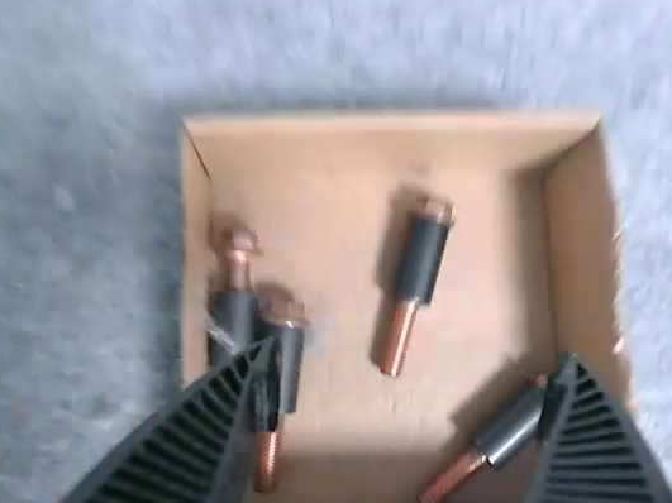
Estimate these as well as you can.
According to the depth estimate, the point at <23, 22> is 26.2 cm from the camera.
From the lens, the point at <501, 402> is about 24.6 cm away.
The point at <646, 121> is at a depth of 27.1 cm.
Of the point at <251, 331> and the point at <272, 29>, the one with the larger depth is the point at <272, 29>.
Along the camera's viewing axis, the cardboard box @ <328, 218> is 25.6 cm out.
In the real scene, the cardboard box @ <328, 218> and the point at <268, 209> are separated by 2.7 cm, point to point.
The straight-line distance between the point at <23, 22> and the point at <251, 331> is 17.9 cm.
